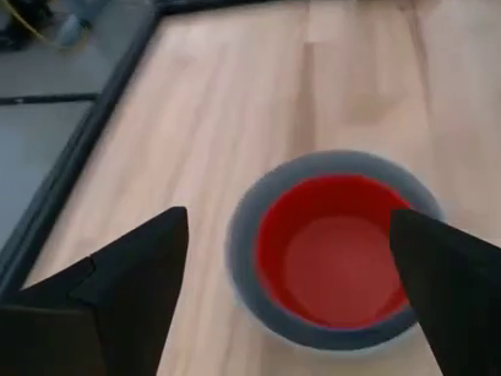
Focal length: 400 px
the grey bowl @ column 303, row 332 offset from fingertips along pointing direction: 99mm
the grey bowl height off gripper centerline, wrist view: Down 130mm
the grey bowl sideways correction: Right 19mm
